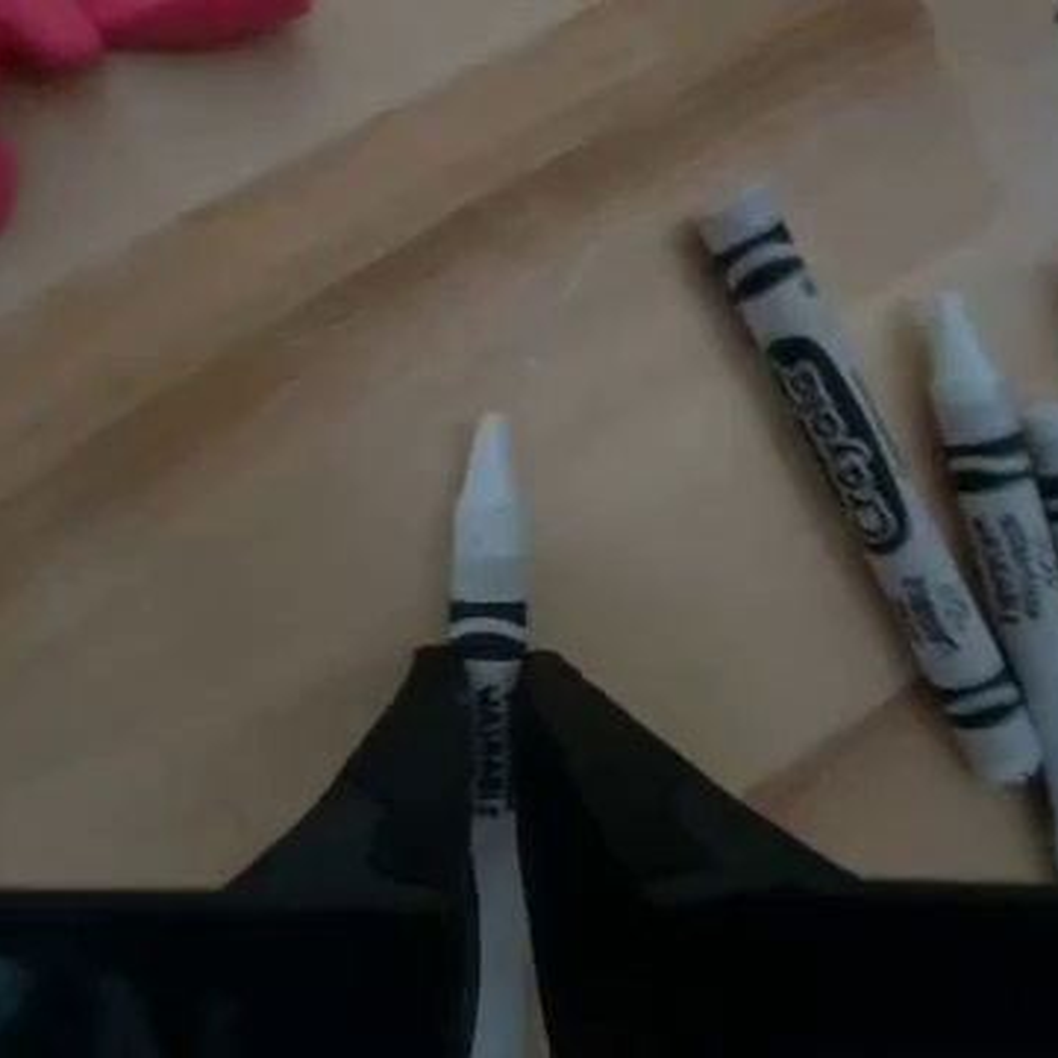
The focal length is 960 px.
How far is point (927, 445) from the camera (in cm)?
11.0
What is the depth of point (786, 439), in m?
0.107
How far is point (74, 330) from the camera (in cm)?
9.4
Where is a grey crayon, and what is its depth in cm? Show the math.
Pixel: (789, 318)
Edges: (731, 205), (1023, 779)
Apparent size = sqrt((1023 - 731)^2 + (779 - 205)^2) = 644 px
True size ≈ 7.6 cm
Depth = focal length * true size / apparent size = 960 * 7.6 / 644 = 11.3 cm
